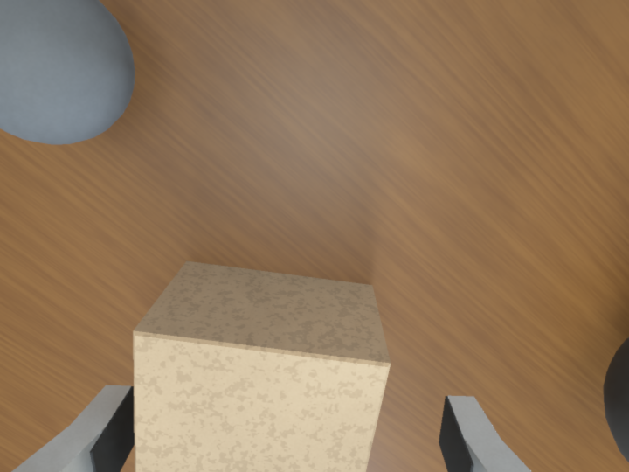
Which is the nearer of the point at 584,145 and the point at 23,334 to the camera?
the point at 584,145

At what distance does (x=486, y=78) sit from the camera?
5.28 inches

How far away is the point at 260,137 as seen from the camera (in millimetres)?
142

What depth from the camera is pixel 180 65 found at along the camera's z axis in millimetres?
135

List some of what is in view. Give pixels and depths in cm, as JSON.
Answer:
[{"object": "ball", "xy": [62, 70], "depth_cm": 10.0}, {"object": "box", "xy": [258, 373], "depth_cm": 11.5}]

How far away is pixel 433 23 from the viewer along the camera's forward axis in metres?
0.13

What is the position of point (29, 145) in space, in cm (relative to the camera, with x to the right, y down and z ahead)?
(-9.5, -3.0, 14.4)

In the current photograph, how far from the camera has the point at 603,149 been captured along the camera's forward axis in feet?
0.46

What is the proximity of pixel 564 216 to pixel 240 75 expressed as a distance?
118 mm

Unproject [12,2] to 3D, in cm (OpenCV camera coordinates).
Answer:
(-6.6, -5.1, 9.5)

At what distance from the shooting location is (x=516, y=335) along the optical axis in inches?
6.48

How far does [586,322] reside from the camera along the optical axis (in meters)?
0.16

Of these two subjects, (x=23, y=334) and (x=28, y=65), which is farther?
(x=23, y=334)

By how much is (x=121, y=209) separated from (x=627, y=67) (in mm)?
170

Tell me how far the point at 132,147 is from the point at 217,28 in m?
0.05

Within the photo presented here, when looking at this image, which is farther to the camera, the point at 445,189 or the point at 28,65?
the point at 445,189

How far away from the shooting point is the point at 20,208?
15.2cm
